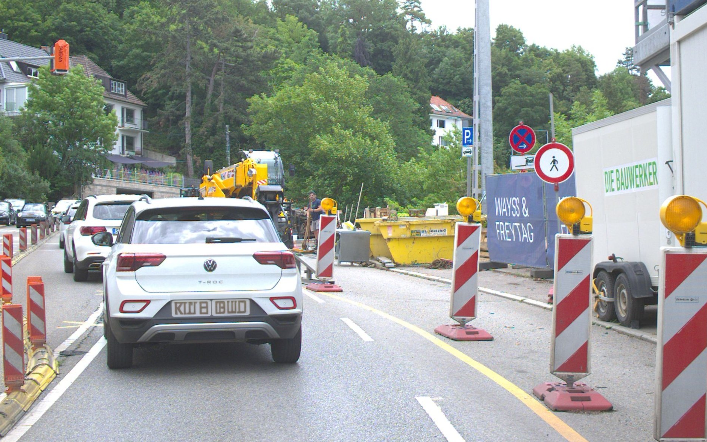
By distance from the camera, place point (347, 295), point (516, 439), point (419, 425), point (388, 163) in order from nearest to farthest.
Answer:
point (516, 439) → point (419, 425) → point (347, 295) → point (388, 163)

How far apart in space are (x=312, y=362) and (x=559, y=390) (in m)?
2.45

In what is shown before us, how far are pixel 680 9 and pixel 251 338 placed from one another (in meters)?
4.43

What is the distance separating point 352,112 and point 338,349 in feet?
198

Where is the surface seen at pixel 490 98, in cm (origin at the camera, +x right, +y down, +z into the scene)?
(354, -315, 3338)

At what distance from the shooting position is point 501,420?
912 cm

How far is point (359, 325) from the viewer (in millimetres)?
15661

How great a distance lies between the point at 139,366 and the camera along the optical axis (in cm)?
1118

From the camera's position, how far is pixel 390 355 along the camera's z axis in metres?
12.7

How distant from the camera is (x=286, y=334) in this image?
1099cm

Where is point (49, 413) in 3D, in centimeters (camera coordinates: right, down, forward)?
(-222, 139, 941)

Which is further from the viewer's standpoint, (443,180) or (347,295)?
(443,180)

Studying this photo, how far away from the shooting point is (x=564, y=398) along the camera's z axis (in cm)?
949

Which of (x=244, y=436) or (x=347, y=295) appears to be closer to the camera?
(x=244, y=436)

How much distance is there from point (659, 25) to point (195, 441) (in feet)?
19.0

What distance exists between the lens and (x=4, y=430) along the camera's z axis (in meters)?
8.39

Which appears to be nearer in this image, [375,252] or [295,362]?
[295,362]

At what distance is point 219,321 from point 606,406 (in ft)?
10.9

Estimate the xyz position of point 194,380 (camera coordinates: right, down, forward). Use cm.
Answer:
(-138, 138, 1123)

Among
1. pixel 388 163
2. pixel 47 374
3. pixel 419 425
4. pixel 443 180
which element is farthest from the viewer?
pixel 388 163

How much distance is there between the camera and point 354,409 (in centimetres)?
959

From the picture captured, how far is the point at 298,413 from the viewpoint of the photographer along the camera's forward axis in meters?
9.39

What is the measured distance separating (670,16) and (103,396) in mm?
5890
